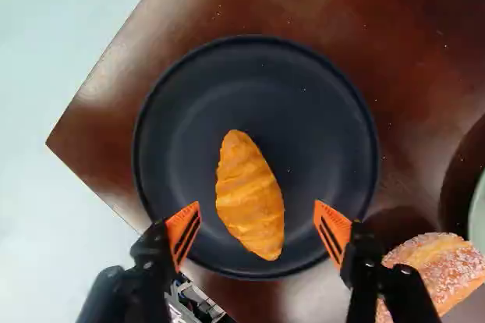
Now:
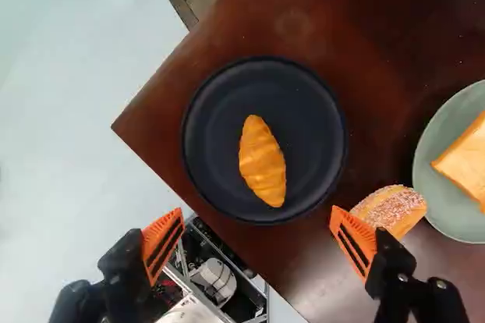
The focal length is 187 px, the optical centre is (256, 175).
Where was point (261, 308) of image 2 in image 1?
hidden
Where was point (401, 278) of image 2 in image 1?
on the gripper
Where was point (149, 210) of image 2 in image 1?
hidden
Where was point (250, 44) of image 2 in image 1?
[232, 17]
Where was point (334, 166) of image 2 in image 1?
[356, 204]
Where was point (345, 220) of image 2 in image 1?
on the gripper
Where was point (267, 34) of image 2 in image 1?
[257, 1]
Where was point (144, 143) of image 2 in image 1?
[88, 165]
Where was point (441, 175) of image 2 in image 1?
out of view
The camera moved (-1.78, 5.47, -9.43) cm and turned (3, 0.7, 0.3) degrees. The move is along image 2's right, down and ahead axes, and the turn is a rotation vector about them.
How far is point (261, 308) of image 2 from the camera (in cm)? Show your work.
In image 1: hidden, so can't triangulate
Depth by eye ≈ 84.6 cm
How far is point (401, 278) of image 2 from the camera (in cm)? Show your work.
In image 1: it moves with the camera, so can't triangulate
Depth by eye ≈ 10.4 cm
